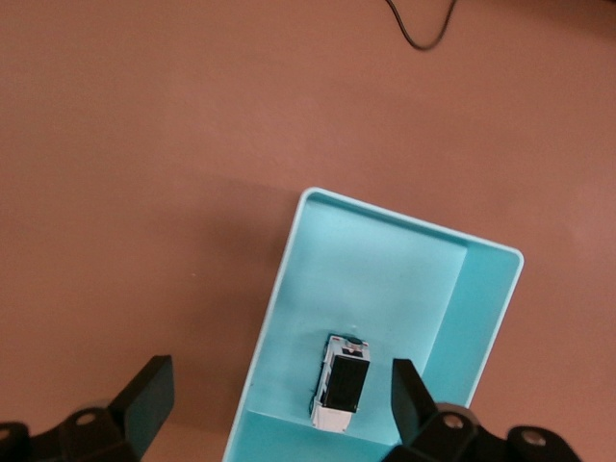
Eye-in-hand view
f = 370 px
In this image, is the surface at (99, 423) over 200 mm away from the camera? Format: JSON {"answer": false}
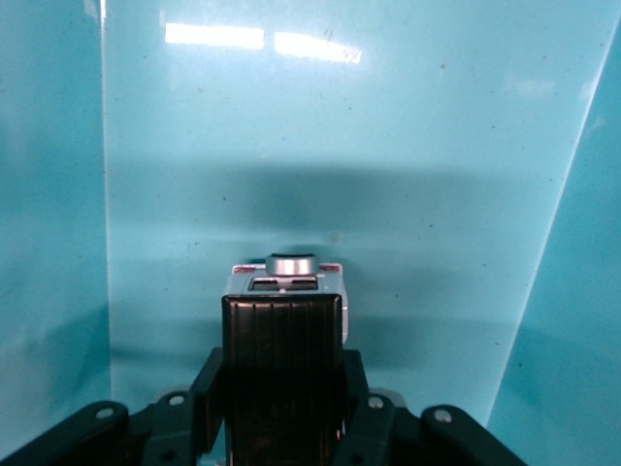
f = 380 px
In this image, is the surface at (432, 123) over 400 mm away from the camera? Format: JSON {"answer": false}
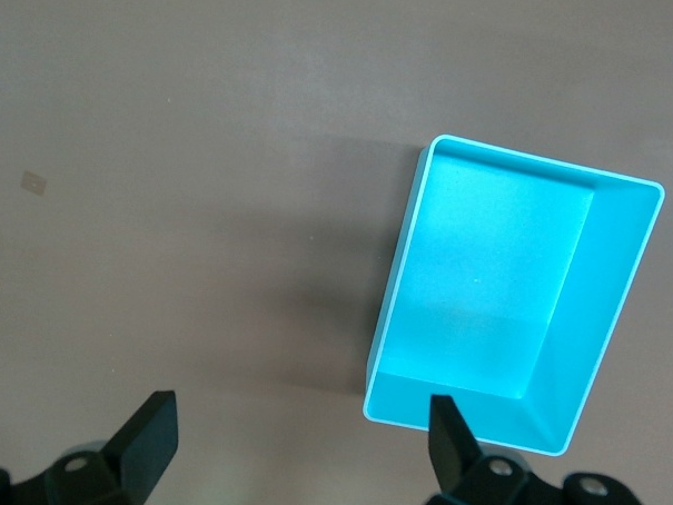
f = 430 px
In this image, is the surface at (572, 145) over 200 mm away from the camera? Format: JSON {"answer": true}
